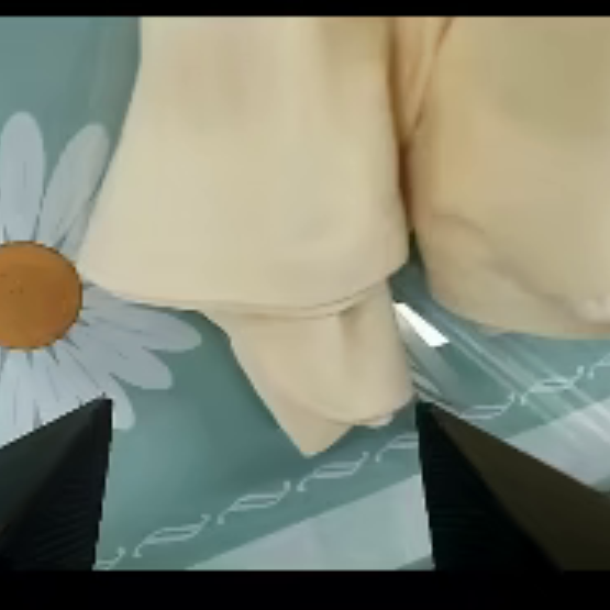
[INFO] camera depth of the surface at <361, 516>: 34.1 cm
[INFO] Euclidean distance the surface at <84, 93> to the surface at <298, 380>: 12.1 cm
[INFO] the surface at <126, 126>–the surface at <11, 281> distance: 6.2 cm
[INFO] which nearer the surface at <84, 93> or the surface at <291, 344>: the surface at <84, 93>
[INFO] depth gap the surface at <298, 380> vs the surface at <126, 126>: 4.4 cm
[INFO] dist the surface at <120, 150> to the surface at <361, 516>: 18.8 cm
